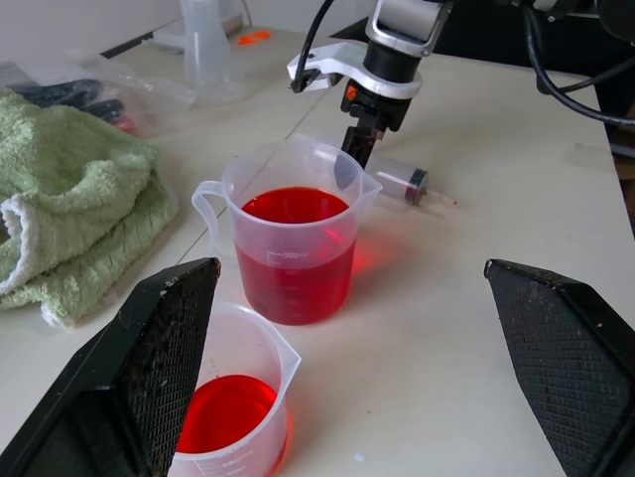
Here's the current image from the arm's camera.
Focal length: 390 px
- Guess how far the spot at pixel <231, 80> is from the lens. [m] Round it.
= 0.56
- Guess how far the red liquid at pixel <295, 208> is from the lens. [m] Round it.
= 0.30
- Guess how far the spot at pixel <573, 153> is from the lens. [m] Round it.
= 0.47
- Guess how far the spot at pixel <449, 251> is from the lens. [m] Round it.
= 0.35
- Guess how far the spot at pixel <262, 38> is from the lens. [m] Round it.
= 0.75
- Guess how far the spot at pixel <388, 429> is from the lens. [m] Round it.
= 0.24
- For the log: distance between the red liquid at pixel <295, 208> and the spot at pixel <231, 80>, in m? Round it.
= 0.35
